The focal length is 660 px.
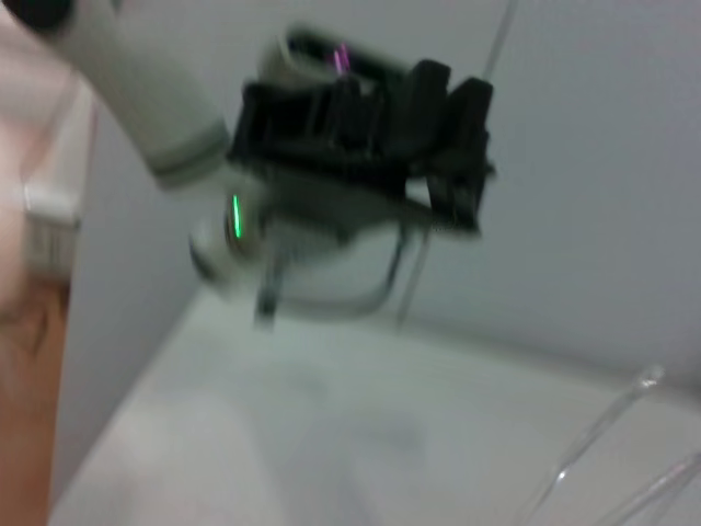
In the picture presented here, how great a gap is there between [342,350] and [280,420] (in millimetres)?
125

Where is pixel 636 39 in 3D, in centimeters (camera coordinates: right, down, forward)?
(25.9, -20.9, 62.2)

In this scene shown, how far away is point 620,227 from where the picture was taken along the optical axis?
0.70 metres

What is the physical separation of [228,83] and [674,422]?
1.815 feet

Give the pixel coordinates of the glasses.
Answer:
(596, 429)

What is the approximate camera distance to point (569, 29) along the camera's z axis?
2.032 ft

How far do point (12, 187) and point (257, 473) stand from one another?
1.30 meters

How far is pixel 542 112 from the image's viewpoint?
0.65 m

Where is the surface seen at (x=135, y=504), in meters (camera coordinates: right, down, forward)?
(-0.128, 0.138, 0.385)

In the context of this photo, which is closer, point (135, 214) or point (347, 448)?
point (347, 448)

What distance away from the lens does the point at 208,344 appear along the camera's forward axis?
1.807 ft

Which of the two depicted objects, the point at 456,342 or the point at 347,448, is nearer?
the point at 347,448

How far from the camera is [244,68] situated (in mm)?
629

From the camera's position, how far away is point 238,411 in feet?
1.60

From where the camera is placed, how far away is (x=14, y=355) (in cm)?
132.0

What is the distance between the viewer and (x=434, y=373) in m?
0.62

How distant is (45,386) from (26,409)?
0.07 metres
